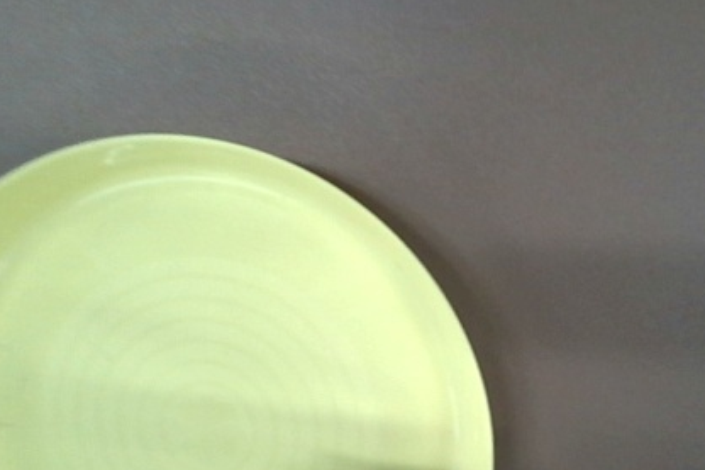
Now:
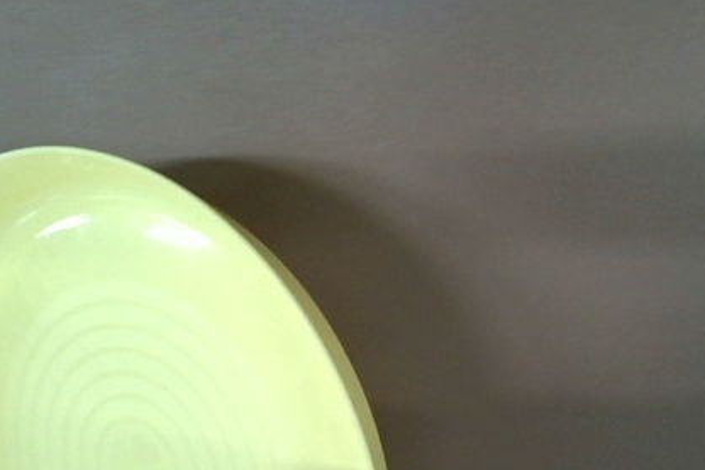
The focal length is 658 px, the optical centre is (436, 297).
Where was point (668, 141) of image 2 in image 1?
[612, 264]
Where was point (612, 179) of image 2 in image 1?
[553, 292]
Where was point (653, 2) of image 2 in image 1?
[615, 128]
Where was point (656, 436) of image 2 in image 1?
out of view
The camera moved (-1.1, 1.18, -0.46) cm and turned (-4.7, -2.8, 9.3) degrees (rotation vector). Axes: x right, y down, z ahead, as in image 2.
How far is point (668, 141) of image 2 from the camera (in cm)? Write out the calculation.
In image 1: (612, 264)
Lens distortion: small
Corrected for the turn = (612, 264) rotated by (4.7, 2.8, -9.3) degrees = (636, 177)
Disparity in y = 177 - 141 = 36 px
Pixels from centre = 177 - 297 = -120 px
Depth = (focal length · move down - pixels from centre · move ahead) / disparity = (658 · 1.18 - (-120) · (-0.46)) / 36 = (776.44 - 55.2) / 36 = 721.24 / 36 = 20.0 cm
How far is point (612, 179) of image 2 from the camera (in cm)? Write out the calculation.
In image 1: (553, 292)
Lens distortion: small
Corrected for the turn = (553, 292) rotated by (4.7, 2.8, -9.3) degrees = (580, 216)
Disparity in y = 216 - 179 = 37 px
Pixels from centre = 216 - 297 = -81 px
Depth = (focal length · move down - pixels from centre · move ahead) / disparity = (658 · 1.18 - (-81) · (-0.46)) / 37 = (776.44 - 37.26) / 37 = 739.18 / 37 = 20.0 cm
